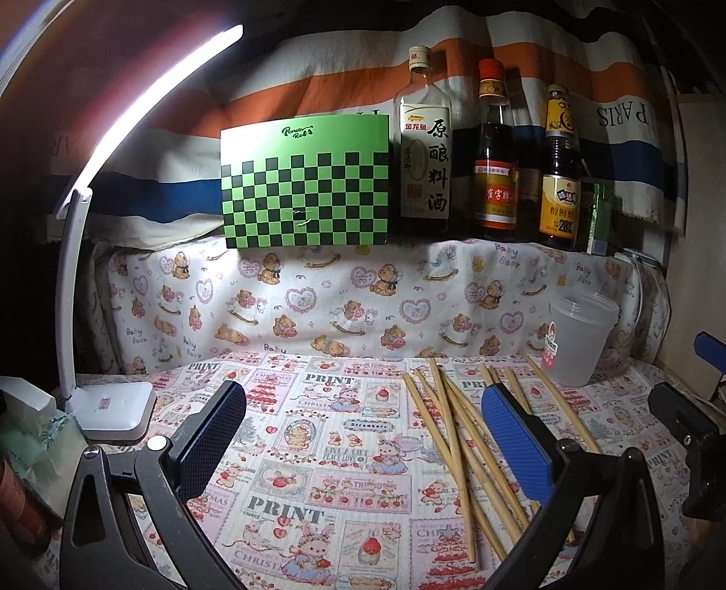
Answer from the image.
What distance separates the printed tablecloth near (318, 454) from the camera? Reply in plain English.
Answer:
About 19.9 cm from the camera.
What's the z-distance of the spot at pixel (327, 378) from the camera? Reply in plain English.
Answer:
30.1 cm or so.
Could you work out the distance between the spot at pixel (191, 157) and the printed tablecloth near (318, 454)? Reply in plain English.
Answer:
It comes to 37.1 cm.
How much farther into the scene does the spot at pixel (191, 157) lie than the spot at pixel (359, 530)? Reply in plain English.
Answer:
14.2 cm more distance.
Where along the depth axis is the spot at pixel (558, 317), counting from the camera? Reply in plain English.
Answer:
It's about 25.6 cm away.
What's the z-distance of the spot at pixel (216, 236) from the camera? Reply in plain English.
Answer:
About 34.0 cm.
